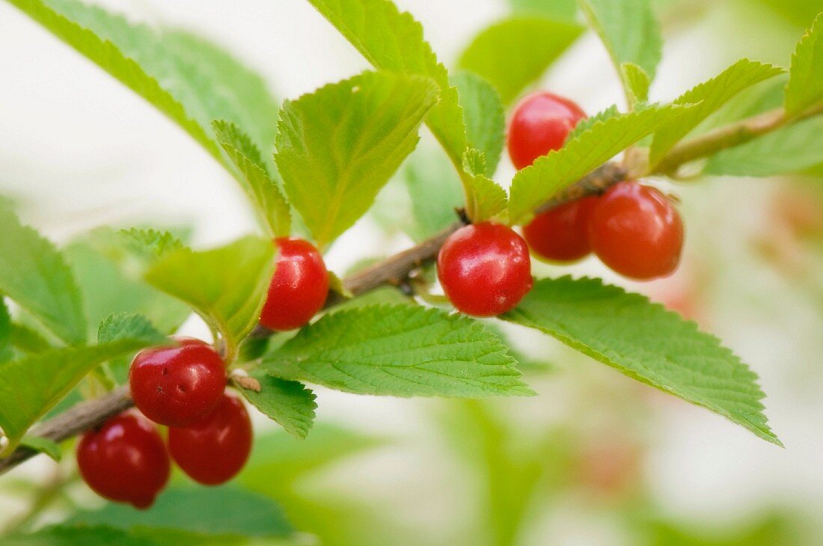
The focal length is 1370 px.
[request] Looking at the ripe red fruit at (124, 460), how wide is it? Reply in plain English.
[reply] Side to side, the width of the ripe red fruit at (124, 460) is about 11 mm.
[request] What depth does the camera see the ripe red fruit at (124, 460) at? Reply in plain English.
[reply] The distance from the camera to the ripe red fruit at (124, 460) is 169 mm.
